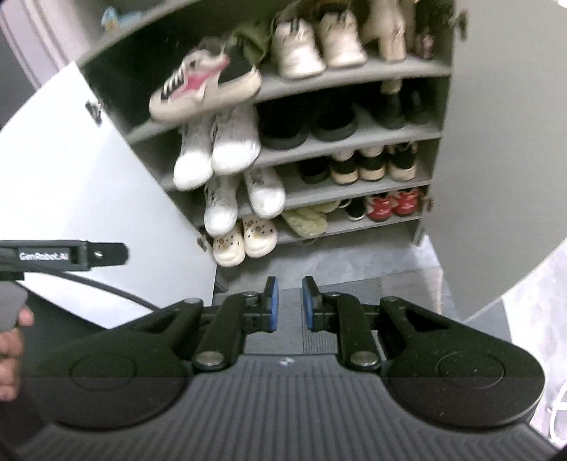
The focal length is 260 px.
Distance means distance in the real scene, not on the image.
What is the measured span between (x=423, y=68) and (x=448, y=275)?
58.8 cm

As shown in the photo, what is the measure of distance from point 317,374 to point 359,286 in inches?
36.05

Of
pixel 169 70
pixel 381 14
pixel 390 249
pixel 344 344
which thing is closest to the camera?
pixel 344 344

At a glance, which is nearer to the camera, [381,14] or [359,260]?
[381,14]

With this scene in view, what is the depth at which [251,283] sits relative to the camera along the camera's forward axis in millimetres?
1004

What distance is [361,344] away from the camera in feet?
0.210

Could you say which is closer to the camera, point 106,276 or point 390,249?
point 106,276

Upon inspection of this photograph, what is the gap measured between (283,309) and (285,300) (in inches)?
1.34

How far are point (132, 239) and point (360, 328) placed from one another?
1.816 feet

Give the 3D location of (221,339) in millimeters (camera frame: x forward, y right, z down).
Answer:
(67, -19, 31)

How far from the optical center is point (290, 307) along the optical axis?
0.920m

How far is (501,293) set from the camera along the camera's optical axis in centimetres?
43.6

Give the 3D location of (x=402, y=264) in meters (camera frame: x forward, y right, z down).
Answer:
(0.924, 0.429, 0.136)

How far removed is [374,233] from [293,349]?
1.793ft

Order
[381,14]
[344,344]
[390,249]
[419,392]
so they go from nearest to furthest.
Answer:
1. [419,392]
2. [344,344]
3. [381,14]
4. [390,249]

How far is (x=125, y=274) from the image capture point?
46.6 cm

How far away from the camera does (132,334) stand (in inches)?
2.37

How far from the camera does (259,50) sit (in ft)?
1.643

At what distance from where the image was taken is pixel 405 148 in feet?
2.201

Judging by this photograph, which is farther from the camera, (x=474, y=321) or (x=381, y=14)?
(x=474, y=321)

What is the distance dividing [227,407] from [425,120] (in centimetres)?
72.5

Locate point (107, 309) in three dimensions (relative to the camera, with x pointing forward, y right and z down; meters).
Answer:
(0.401, -0.351, 0.158)

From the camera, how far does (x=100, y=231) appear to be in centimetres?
40.6
